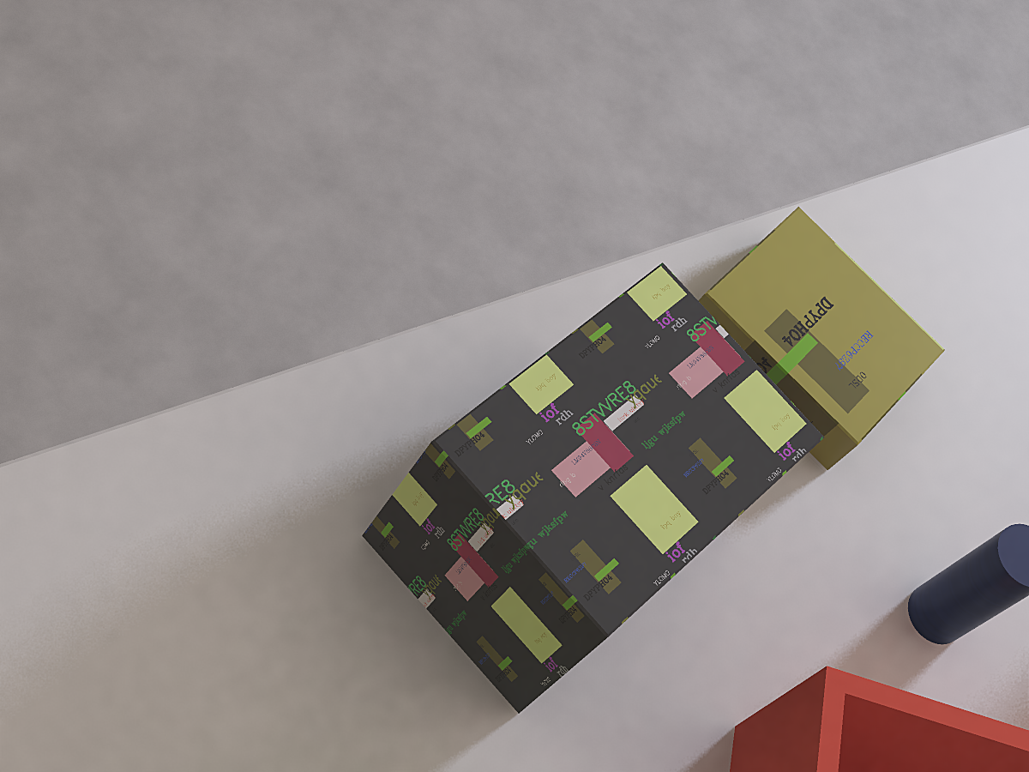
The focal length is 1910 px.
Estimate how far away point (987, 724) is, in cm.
69.3
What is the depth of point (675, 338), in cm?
70.4
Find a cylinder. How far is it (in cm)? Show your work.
Position in the image: (973, 588)
Endpoints: (960, 559), (996, 614)
Size in pixels = sqrt((996 - 960)^2 + (614 - 559)^2) = 66 px
Physical size ≈ 2.6 cm
Depth = focal length * physical size / size in pixels = 1910 * 2.6 / 66 = 75.2 cm
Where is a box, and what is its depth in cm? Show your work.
Position in the image: (821, 332)
Endpoints: (738, 262), (888, 411)
Size in pixels = sqrt((888 - 738)^2 + (411 - 262)^2) = 211 px
Physical size ≈ 8.9 cm
Depth = focal length * physical size / size in pixels = 1910 * 8.9 / 211 = 80.6 cm
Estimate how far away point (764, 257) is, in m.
0.82
